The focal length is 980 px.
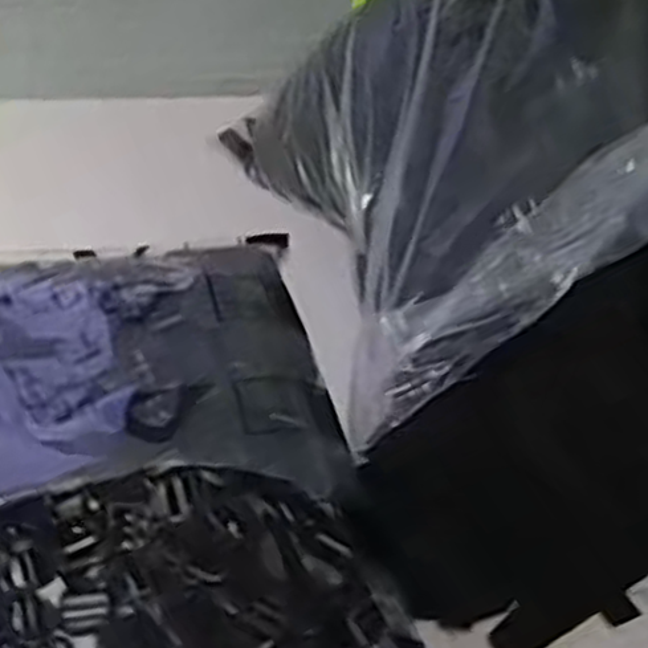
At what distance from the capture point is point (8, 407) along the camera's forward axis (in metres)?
0.585

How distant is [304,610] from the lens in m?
0.547

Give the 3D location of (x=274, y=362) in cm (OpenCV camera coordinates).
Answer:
(-3.4, 2.7, 64.7)

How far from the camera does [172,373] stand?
0.613m

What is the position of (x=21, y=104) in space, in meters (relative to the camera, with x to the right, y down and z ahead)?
(-0.264, -0.189, 0.854)

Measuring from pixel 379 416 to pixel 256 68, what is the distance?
452mm

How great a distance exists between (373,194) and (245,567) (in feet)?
0.970

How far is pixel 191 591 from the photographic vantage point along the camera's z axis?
0.555 metres

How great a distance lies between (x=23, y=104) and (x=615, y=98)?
0.480 m

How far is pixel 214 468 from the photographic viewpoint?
0.590 metres

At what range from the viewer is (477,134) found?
2.276ft

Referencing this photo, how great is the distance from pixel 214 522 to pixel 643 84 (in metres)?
0.415

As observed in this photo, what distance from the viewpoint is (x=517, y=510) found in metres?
0.627

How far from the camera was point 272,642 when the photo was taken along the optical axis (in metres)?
0.534

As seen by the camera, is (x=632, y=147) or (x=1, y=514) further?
(x=632, y=147)

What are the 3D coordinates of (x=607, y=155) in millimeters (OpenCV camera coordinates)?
(177, -104, 663)

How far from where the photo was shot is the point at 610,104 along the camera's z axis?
2.322 feet

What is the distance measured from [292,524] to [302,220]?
303mm

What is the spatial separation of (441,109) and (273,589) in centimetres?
35.1
